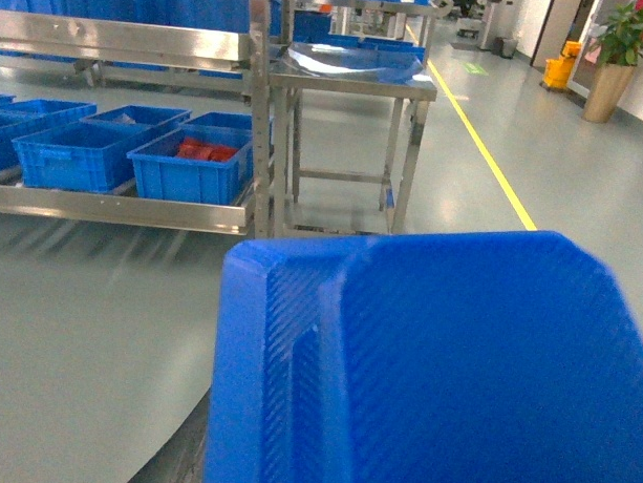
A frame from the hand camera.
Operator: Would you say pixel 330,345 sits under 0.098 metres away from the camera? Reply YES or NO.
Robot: YES
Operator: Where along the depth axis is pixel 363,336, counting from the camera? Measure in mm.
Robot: Around 66 millimetres.
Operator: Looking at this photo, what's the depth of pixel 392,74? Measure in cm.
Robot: Depth: 151.5 centimetres.
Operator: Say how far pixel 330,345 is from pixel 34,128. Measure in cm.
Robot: Somewhere around 215.5 centimetres.
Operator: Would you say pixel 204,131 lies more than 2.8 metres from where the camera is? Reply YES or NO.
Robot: NO
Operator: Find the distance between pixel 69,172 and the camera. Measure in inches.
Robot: Estimated at 59.2 inches.
